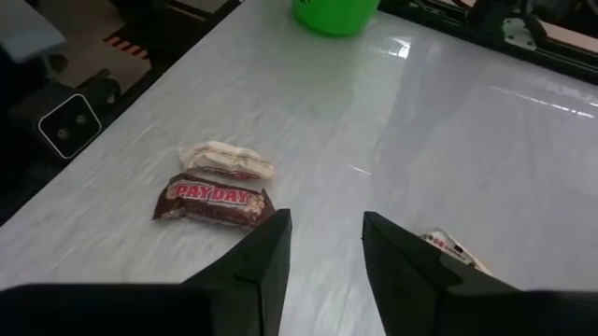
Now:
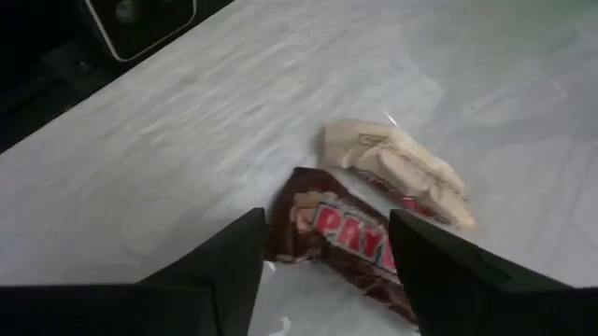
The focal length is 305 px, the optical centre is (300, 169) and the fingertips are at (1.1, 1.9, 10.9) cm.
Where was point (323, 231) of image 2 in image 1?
[179, 195]
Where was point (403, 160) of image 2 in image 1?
[222, 154]
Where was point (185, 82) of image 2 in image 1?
[103, 158]
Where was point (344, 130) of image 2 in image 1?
[187, 151]
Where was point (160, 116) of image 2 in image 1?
[92, 176]
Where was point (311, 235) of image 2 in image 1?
[176, 200]
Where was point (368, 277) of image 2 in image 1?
[208, 208]
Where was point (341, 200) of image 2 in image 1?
[188, 180]
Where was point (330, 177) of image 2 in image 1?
[186, 174]
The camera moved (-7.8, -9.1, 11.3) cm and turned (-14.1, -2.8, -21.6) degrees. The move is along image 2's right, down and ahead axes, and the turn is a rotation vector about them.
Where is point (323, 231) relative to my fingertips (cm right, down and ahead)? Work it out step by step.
In image 1: (179, 195)
Lens distortion: small
Corrected for the turn = (179, 195) rotated by (14.1, 2.8, 21.6) degrees = (206, 77)
Disparity in y = 77 - 231 = -154 px
Pixels from centre = 77 - 169 = -92 px
Depth = (focal length * move down - pixels from centre * move ahead) / disparity = (305 * (-9.1) - (-92) * 11.3) / (-154) = (-2775.5 - (-1039.6)) / (-154) = -1735.9 / (-154) = 11.3 cm
Right of the camera = (x - centre x) * depth / focal length = (323 - 300) * 11.3 / 305 = 0.9 cm
Down from the camera = (y - centre y) * depth / focal length = (231 - 169) * 11.3 / 305 = 2.3 cm
Offset = (right, down, depth) - fingertips = (0.9, 2.3, 11.3) - (1.1, 1.9, 10.9) = (-0.2, 0.4, 0.4) cm
Between the fingers? yes
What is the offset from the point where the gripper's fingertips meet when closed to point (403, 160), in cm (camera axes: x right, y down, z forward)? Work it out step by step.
In image 1: (222, 154)
Lens distortion: small
Corrected for the turn = (222, 154) rotated by (14.1, 2.8, 21.6) degrees = (259, 52)
Disparity in x = 259 - 403 = -144 px
Pixels from centre = 259 - 300 = -41 px
Depth = (focal length * move right - pixels from centre * move ahead) / disparity = (305 * (-7.8) - (-41) * 11.3) / (-144) = (-2379 - (-463.3)) / (-144) = -1915.7 / (-144) = 13.3 cm
Right of the camera = (x - centre x) * depth / focal length = (403 - 300) * 13.3 / 305 = 4.5 cm
Down from the camera = (y - centre y) * depth / focal length = (160 - 169) * 13.3 / 305 = -0.4 cm
Offset = (right, down, depth) - fingertips = (4.5, -0.4, 13.3) - (1.1, 1.9, 10.9) = (3.4, -2.3, 2.4) cm
Between the fingers? no
